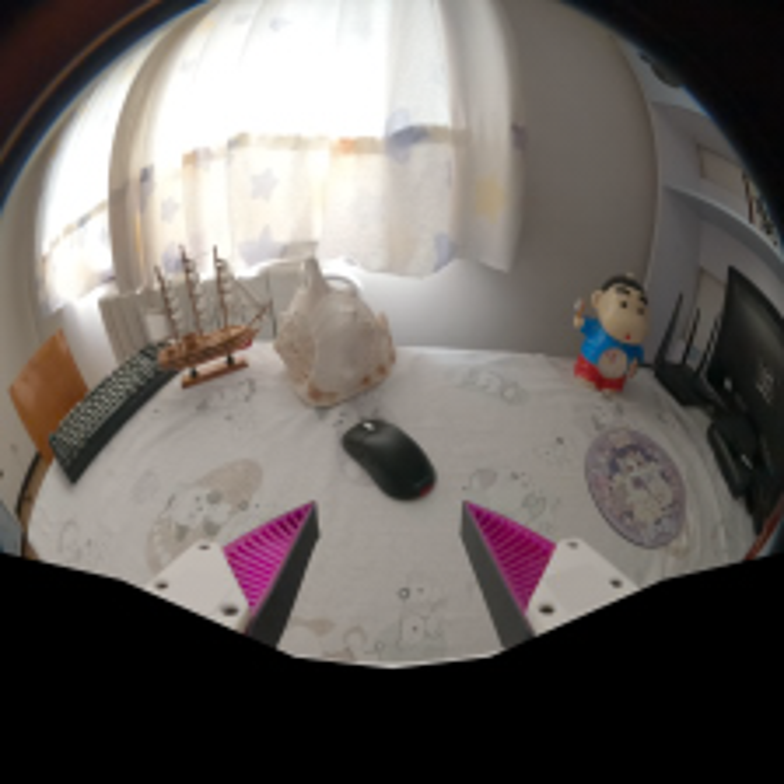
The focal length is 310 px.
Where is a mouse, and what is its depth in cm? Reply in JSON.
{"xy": [390, 456], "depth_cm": 33.9}
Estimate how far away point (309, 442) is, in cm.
37.7
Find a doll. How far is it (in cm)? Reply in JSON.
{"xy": [610, 351], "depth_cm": 44.5}
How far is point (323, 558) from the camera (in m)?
0.259
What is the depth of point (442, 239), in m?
0.570
